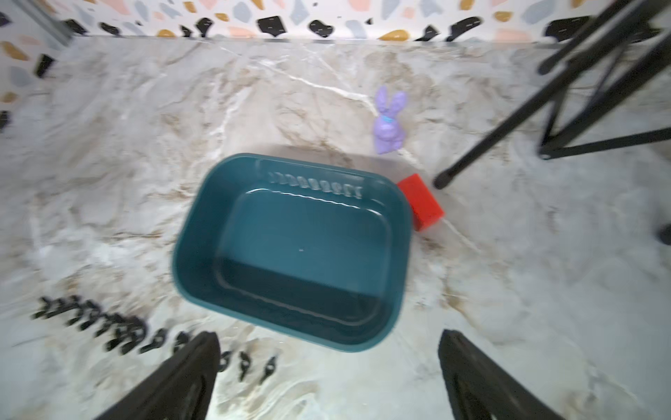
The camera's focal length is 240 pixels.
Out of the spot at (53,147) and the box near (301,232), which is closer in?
The box near (301,232).
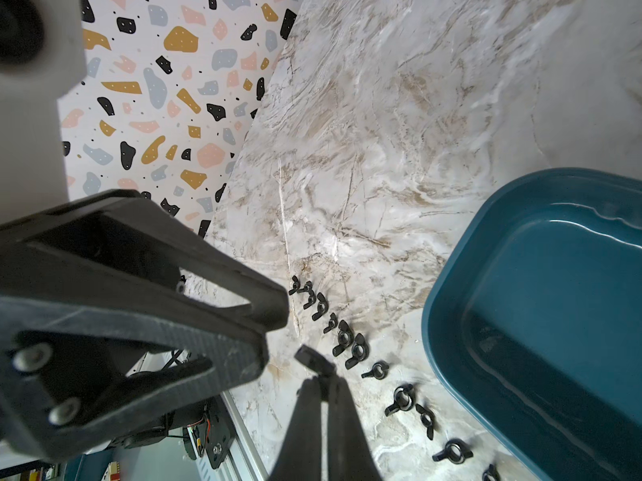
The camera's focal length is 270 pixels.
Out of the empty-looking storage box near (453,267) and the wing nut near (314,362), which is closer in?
The wing nut.
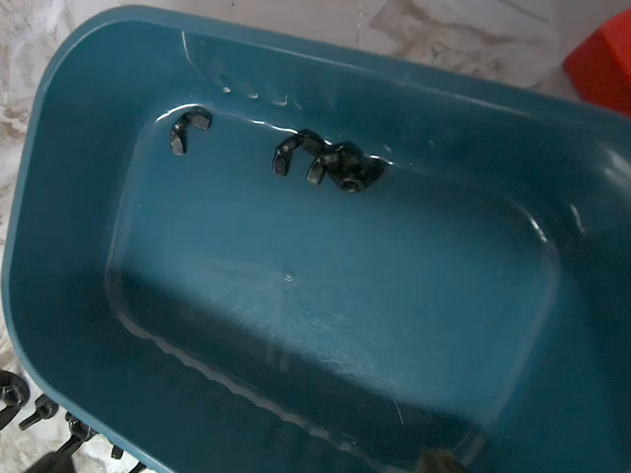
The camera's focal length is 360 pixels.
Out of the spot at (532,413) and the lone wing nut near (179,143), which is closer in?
The spot at (532,413).
